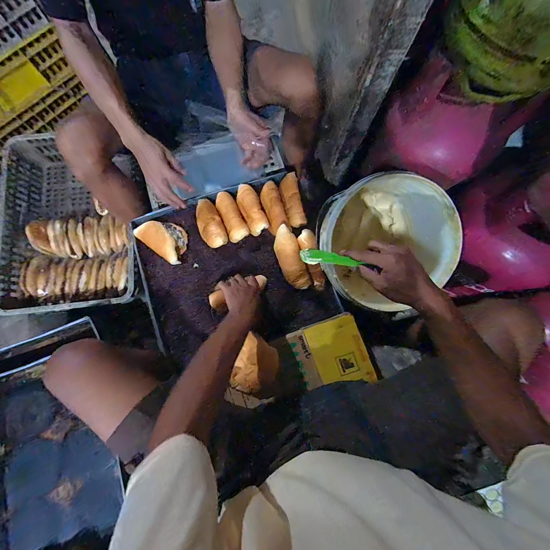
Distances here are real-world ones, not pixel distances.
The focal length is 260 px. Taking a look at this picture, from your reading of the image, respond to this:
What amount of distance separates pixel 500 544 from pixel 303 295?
18.52 inches

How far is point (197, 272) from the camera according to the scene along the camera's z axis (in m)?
0.650

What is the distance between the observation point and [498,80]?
1.406 feet

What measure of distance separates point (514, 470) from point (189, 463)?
0.399 metres

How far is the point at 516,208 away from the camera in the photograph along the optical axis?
52.1 cm

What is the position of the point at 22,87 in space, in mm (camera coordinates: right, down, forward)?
(-843, -626, 861)

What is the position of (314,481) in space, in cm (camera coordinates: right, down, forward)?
(5.2, 27.2, 33.9)

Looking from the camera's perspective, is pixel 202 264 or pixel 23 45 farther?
pixel 23 45

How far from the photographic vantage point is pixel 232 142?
763 millimetres

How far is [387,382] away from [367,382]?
0.042 meters

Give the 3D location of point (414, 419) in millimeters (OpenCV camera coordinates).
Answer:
(281, 291, 518)

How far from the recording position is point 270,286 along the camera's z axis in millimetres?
643

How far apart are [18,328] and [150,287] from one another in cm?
80.0

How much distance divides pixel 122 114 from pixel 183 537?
27.15 inches

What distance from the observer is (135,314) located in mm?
802

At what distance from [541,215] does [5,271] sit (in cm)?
140.1

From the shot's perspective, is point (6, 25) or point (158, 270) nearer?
point (158, 270)

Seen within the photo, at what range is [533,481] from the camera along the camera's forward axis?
0.296m

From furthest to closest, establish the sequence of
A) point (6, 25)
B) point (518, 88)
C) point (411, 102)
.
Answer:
point (6, 25)
point (411, 102)
point (518, 88)

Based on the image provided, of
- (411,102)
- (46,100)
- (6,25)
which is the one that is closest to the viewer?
(411,102)

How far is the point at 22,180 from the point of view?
892mm

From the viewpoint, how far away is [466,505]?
0.940ft

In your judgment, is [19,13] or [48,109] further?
[48,109]
